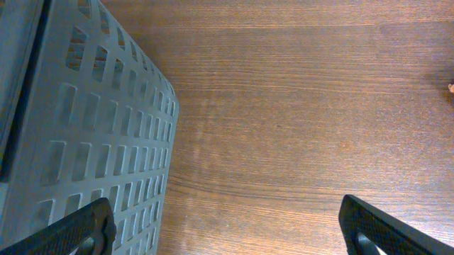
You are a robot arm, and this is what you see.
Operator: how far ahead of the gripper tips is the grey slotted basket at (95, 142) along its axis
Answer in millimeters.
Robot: 81 mm
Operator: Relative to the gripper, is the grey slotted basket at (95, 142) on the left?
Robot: yes
